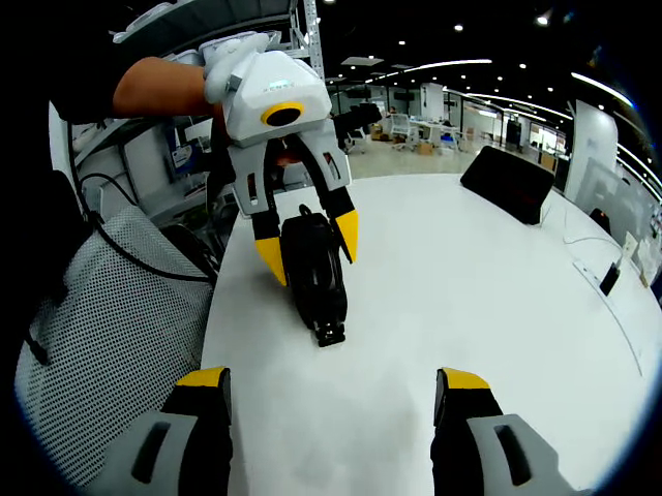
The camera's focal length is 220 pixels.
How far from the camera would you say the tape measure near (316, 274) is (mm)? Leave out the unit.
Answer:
168
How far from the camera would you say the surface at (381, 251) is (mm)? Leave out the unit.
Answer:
282
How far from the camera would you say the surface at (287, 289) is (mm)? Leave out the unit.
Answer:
245
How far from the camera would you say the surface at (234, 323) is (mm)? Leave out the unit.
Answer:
210
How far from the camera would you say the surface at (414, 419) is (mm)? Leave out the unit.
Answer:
126
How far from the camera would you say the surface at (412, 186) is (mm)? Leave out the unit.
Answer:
455
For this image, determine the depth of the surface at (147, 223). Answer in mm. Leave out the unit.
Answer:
196
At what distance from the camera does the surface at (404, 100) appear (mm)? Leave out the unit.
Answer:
4291
